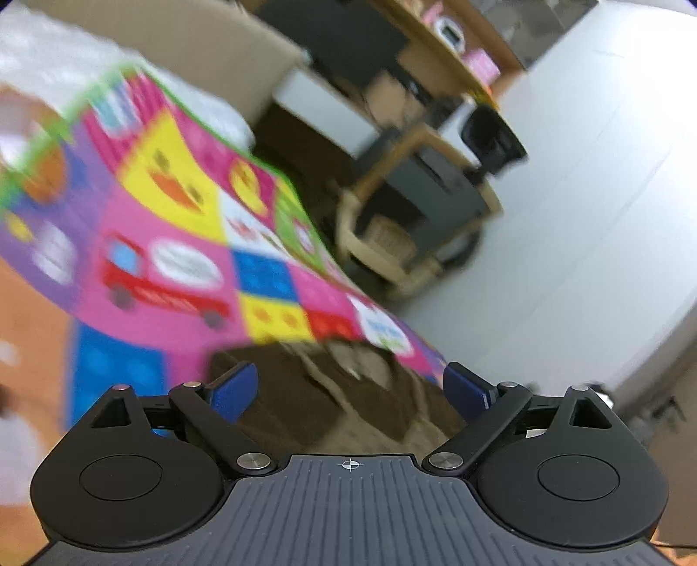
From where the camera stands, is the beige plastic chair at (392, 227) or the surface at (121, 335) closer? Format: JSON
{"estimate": "surface at (121, 335)"}
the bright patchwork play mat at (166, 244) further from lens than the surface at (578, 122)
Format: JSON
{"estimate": false}
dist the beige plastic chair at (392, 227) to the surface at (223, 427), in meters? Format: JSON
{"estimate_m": 1.087}
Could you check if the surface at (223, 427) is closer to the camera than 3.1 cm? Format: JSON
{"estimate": false}
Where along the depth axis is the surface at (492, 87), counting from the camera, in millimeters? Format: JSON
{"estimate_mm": 1549}
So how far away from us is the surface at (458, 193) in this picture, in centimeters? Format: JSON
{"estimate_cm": 102.9}
